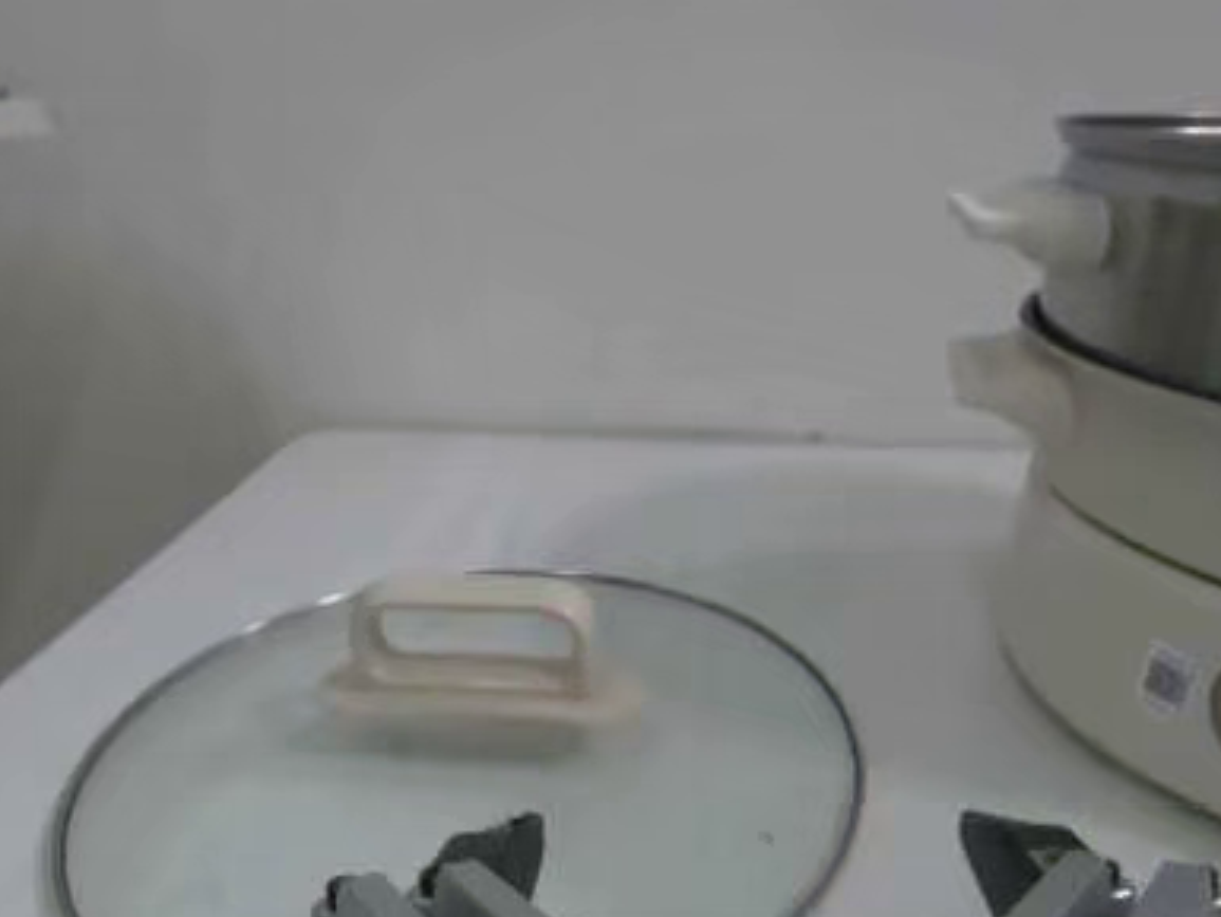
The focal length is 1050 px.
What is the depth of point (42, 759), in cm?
38.3
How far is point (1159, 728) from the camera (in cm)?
35.5
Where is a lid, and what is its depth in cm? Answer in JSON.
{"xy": [588, 699], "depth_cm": 37.8}
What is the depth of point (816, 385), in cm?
71.0
